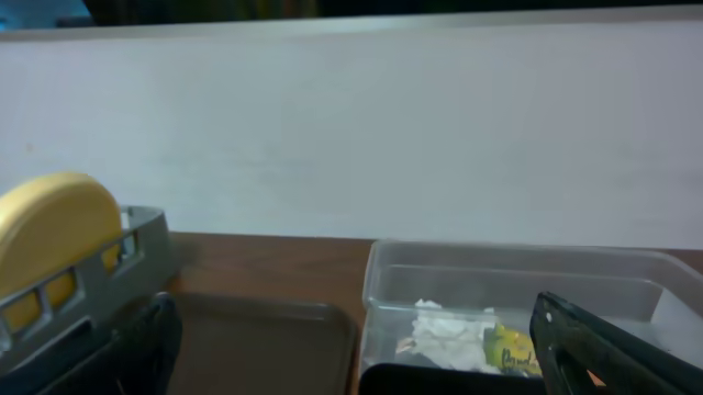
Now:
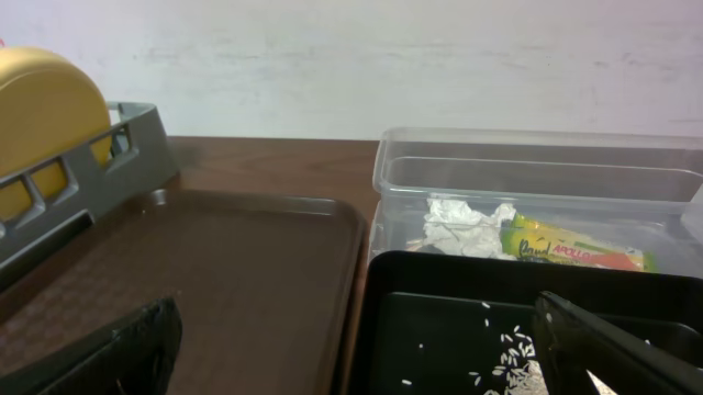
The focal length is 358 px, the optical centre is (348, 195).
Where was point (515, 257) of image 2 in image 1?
[498, 368]
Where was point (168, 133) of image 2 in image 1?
[170, 231]
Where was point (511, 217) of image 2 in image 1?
[492, 326]
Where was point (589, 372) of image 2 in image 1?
on the gripper
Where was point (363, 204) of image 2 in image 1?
[354, 309]
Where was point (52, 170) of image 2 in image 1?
[63, 280]
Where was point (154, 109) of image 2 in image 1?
[162, 214]
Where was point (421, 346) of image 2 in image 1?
out of view
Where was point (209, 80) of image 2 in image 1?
[213, 182]
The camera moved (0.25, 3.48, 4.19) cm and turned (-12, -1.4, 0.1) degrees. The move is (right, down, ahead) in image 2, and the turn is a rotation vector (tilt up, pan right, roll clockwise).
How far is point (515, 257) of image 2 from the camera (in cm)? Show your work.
Same point in image 1: (498, 368)
Lens distortion: small
Corrected for the turn = (498, 368) rotated by (12, 1.4, -0.1) degrees = (497, 284)
Disparity in y = 284 - 257 = 27 px
Pixels from centre = 284 - 195 = 89 px
Depth = (focal length × move down - pixels from centre × move ahead) / disparity = (358 × 3.48 - 89 × 4.19) / 27 = (1245.84 - 372.91) / 27 = 872.93 / 27 = 32.3 cm
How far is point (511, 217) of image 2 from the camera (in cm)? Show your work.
Same point in image 1: (492, 326)
Lens distortion: small
Corrected for the turn = (492, 326) rotated by (12, 1.4, -0.1) degrees = (495, 247)
Disparity in y = 247 - 217 = 30 px
Pixels from centre = 247 - 195 = 52 px
Depth = (focal length × move down - pixels from centre × move ahead) / disparity = (358 × 3.48 - 52 × 4.19) / 30 = (1245.84 - 217.88) / 30 = 1027.96 / 30 = 34.3 cm
